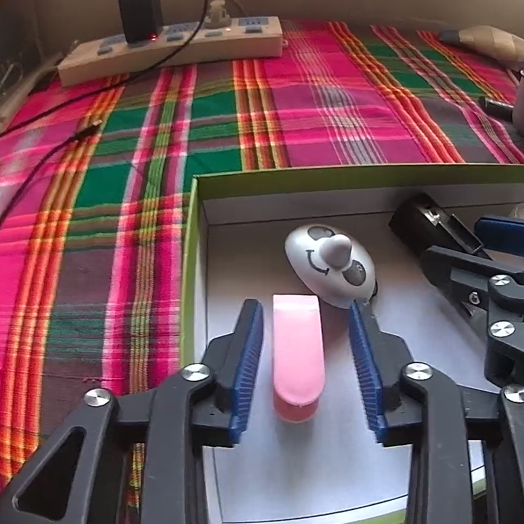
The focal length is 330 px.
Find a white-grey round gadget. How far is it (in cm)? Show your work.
Location: (330, 262)
Opposite edges: (296, 228), (367, 299)
Size in the image = √((367 - 296)² + (299 - 228)²) = 100 px
Actual size ≈ 4.4 cm
Distance = focal length × actual size / size in the image = 330 × 4.4 / 100 = 14.5 cm
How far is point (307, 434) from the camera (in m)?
0.112
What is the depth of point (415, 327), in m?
0.143
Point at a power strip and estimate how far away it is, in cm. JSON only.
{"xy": [249, 37], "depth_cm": 29.5}
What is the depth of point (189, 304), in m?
0.114
